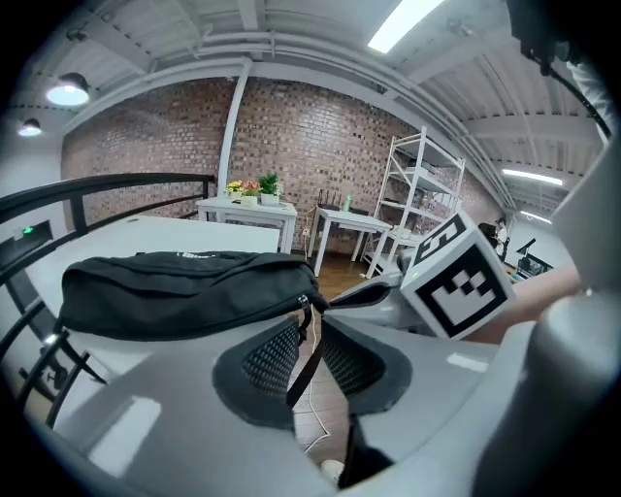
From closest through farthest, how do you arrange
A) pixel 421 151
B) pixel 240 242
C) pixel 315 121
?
pixel 240 242, pixel 421 151, pixel 315 121

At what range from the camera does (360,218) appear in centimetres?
164.5

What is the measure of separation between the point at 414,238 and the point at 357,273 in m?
0.942

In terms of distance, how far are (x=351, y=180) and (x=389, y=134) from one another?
3.163 feet

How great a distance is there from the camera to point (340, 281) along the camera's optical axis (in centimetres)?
175.1

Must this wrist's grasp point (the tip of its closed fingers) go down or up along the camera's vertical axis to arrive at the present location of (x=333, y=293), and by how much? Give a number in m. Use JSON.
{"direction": "down", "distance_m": 0.456}

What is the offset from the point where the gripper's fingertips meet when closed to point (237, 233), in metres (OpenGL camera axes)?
(-0.274, 0.099, -0.375)

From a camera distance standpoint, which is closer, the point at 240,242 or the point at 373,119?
the point at 240,242

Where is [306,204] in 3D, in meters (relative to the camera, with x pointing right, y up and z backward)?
(-0.082, 0.572, -1.947)

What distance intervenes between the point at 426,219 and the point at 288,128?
9.122 ft

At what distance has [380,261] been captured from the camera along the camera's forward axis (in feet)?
6.512

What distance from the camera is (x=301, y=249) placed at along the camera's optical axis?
7.193 ft

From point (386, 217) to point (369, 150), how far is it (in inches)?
42.03

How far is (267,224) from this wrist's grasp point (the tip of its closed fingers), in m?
2.003

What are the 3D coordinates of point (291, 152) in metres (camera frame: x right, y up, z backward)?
(-0.260, 1.182, -1.658)

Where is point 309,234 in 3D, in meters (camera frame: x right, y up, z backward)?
(-0.045, 0.169, -2.085)

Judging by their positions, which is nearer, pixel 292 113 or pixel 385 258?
pixel 292 113

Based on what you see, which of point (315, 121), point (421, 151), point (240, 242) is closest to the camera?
point (240, 242)

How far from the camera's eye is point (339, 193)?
6.416 feet

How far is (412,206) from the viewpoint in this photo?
1823 millimetres

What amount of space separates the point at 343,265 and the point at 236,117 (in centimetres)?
239.4

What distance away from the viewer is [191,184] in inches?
61.44

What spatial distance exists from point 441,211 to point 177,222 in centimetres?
372.0

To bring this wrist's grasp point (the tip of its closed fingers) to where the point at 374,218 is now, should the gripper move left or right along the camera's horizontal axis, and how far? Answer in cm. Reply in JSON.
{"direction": "right", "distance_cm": 85.2}

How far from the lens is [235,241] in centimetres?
42.3

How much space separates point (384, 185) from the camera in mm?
1962

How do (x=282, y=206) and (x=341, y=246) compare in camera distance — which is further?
(x=341, y=246)
